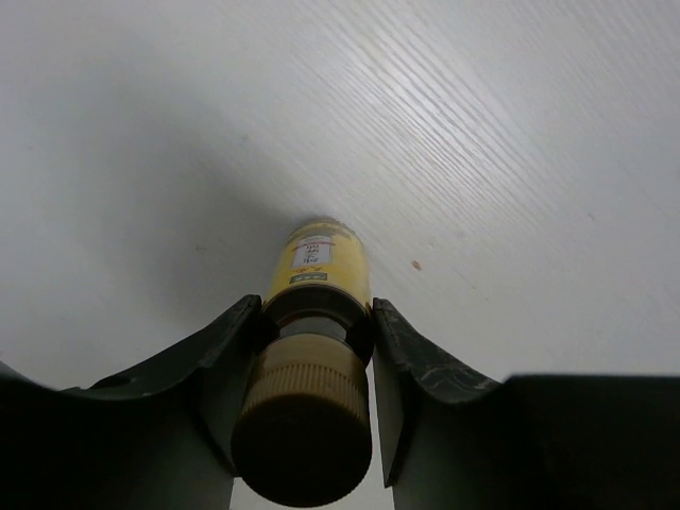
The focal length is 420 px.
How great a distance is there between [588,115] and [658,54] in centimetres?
4.2

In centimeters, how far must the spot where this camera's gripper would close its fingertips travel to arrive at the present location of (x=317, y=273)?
1.7

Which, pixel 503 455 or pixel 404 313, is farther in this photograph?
pixel 404 313

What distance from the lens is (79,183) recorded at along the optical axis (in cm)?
21.7

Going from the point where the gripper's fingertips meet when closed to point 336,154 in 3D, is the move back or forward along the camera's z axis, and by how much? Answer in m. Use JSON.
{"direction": "forward", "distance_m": 0.068}

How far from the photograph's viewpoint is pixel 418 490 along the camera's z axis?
7.4 cm

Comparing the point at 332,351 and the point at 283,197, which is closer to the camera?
the point at 332,351

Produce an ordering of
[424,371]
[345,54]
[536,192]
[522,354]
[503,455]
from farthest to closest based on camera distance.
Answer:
[522,354]
[536,192]
[345,54]
[424,371]
[503,455]

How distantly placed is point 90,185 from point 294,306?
0.158 m

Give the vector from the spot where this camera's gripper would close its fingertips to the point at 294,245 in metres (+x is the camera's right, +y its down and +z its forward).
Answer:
(-0.010, -0.022, 0.028)

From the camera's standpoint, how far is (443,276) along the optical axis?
240 millimetres

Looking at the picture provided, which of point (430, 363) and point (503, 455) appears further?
point (430, 363)

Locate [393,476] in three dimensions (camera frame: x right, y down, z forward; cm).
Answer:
(1.4, 4.9, 9.4)

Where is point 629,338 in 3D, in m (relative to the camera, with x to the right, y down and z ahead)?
(0.185, 0.049, 0.256)

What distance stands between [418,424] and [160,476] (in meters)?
0.042

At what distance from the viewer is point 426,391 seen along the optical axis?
6.7 cm

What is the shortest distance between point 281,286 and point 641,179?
0.215 meters

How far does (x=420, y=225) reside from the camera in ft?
0.755

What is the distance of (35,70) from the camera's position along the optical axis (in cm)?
20.1

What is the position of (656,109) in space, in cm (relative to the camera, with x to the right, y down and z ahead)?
(17.0, -7.8, 21.7)

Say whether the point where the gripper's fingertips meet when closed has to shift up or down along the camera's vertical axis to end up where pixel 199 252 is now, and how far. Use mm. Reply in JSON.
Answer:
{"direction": "up", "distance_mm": 20}

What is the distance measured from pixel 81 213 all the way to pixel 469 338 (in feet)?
0.758

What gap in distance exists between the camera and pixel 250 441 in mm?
87

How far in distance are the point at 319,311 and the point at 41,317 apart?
0.201 meters

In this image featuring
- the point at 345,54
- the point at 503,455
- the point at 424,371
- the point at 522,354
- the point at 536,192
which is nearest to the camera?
the point at 503,455

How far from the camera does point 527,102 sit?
213mm

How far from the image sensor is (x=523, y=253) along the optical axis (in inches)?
9.34
